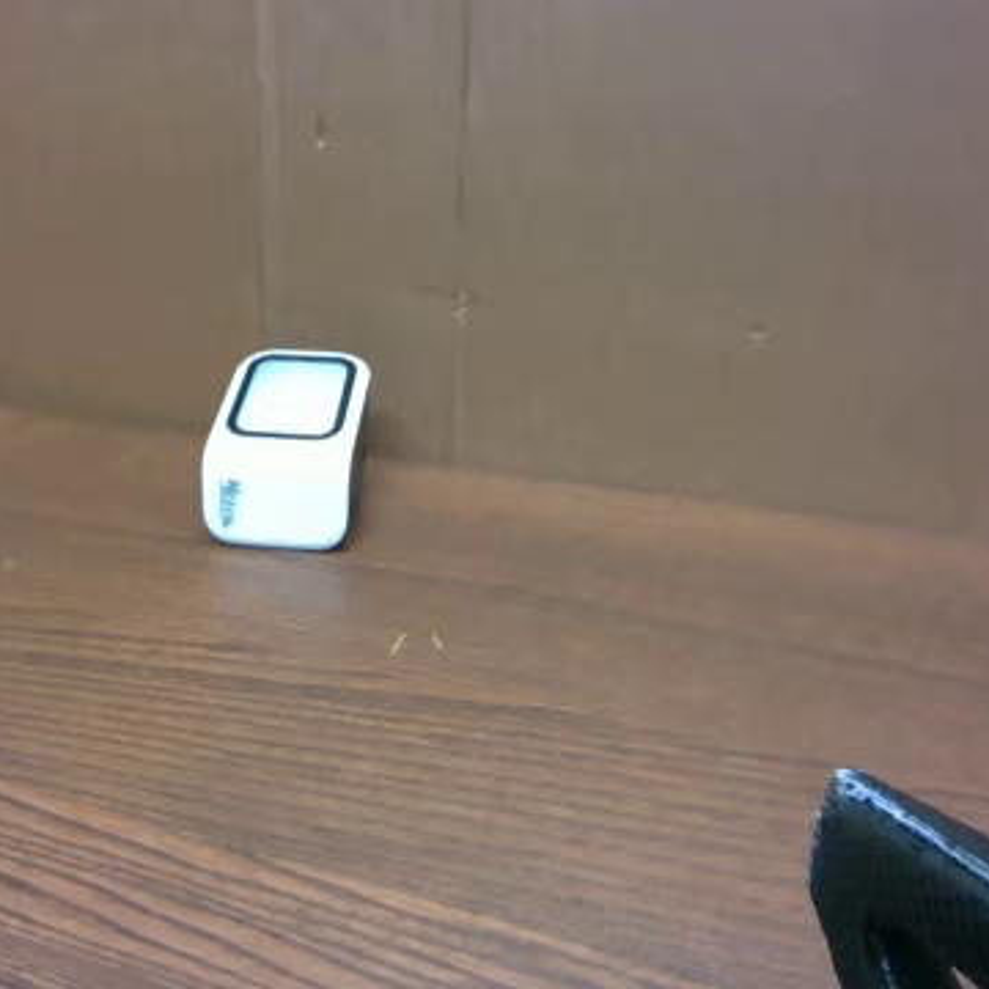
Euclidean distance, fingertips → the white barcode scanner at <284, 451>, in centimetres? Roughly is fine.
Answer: 44
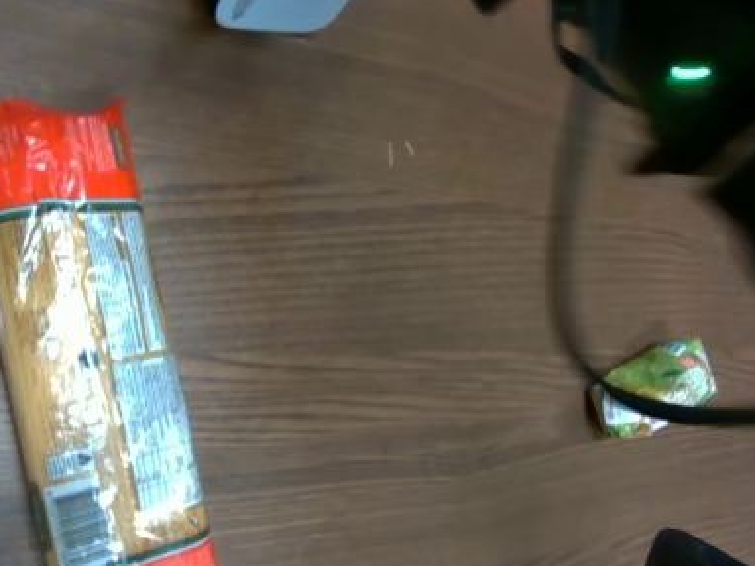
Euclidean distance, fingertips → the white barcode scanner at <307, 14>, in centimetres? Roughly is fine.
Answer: 40
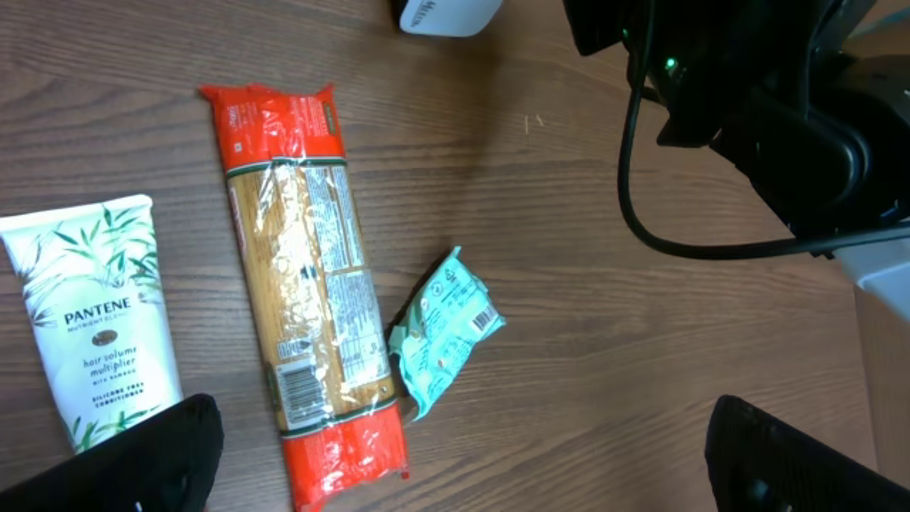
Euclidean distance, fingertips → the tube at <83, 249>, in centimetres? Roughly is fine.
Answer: 28
